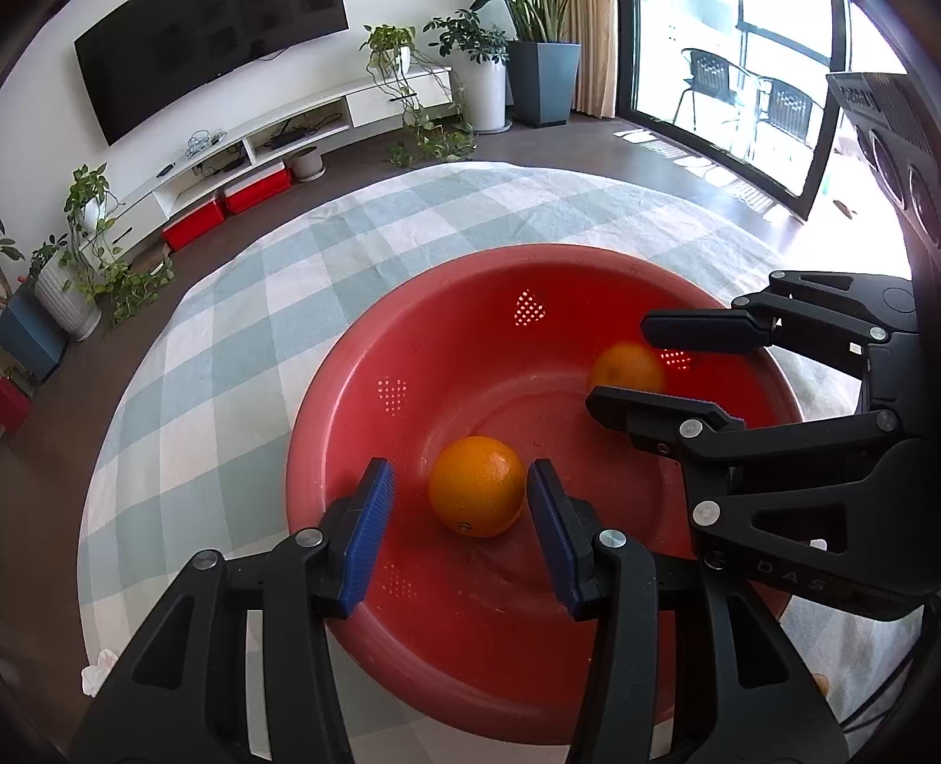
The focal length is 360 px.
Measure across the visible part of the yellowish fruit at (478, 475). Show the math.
True span ≈ 4.0 cm
Endpoints: (467, 535), (486, 437)
Apparent span = √((486 - 467)² + (535 - 437)²) = 100 px
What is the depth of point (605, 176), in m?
1.36
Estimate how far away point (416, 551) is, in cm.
13.7
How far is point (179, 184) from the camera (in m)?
1.25
